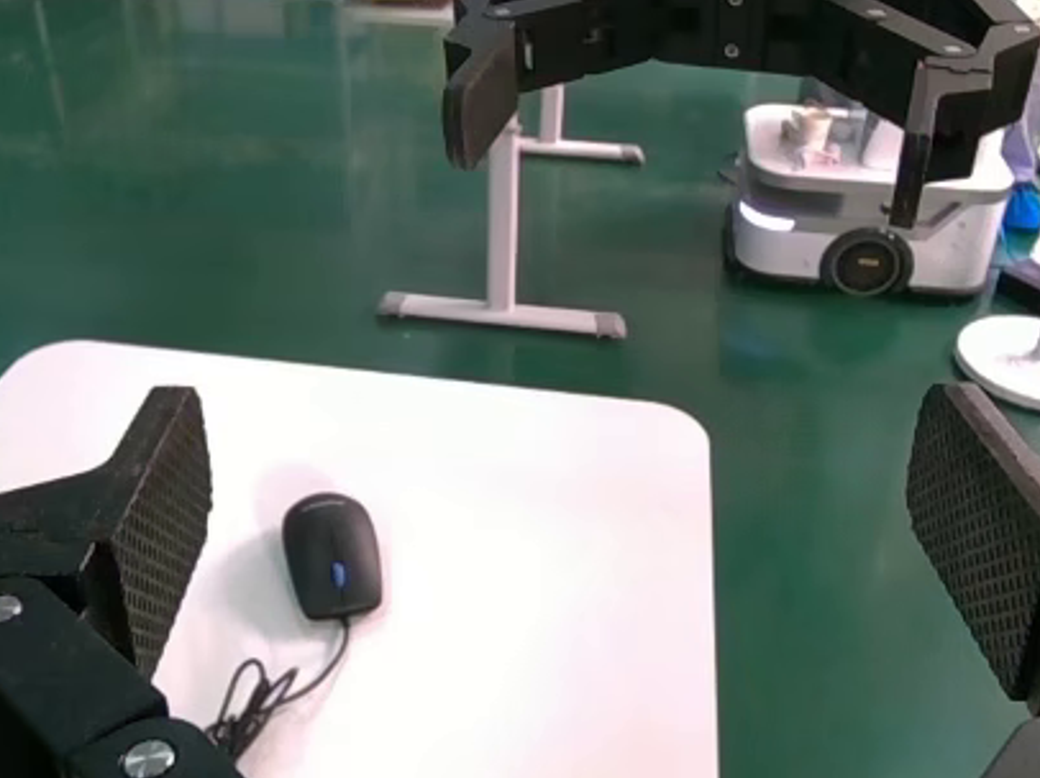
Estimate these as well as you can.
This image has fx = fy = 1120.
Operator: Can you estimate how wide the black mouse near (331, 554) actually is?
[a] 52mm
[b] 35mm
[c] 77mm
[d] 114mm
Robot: [a] 52mm
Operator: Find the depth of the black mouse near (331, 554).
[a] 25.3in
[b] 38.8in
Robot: [a] 25.3in
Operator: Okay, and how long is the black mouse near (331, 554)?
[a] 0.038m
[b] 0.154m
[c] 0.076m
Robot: [c] 0.076m
